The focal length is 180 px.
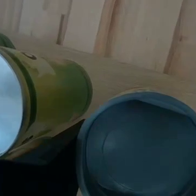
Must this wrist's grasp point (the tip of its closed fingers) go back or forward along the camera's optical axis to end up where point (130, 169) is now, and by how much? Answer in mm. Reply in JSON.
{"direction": "back", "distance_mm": 18}

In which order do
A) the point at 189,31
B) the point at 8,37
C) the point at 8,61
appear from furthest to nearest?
the point at 8,37 > the point at 189,31 > the point at 8,61

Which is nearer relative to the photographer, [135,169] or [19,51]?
[135,169]

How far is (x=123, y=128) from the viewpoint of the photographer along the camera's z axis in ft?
0.283

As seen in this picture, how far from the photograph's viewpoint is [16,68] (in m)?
0.100

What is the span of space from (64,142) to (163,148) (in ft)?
0.154

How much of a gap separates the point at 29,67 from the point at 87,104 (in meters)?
0.083

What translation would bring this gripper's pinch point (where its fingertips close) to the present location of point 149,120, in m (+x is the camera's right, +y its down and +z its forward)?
(-0.002, -0.009, -0.022)

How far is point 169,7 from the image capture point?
0.650 feet

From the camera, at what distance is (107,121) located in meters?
0.085

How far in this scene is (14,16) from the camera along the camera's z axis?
0.266m

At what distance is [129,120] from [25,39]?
17.6 cm

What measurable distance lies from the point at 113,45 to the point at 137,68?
0.219 feet

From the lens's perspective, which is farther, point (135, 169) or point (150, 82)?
point (150, 82)

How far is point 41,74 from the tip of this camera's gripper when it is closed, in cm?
7.1

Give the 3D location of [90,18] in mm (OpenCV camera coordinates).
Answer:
(-9, -102, 230)

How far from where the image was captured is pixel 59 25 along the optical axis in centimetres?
24.5

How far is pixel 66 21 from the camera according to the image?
9.50 inches

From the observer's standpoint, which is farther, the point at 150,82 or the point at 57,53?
the point at 57,53

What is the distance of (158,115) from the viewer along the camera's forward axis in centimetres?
8.3

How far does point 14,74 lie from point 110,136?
5.8cm

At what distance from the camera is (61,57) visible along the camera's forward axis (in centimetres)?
19.7

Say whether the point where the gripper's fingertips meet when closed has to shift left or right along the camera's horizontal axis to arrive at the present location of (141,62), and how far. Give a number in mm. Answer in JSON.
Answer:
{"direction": "right", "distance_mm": 26}

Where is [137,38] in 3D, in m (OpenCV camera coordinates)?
(0.049, -0.074, 0.213)

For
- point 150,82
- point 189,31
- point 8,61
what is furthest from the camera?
point 189,31

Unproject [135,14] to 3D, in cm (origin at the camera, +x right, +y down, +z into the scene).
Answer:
(4.6, -10.2, 21.1)

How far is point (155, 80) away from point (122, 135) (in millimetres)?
99
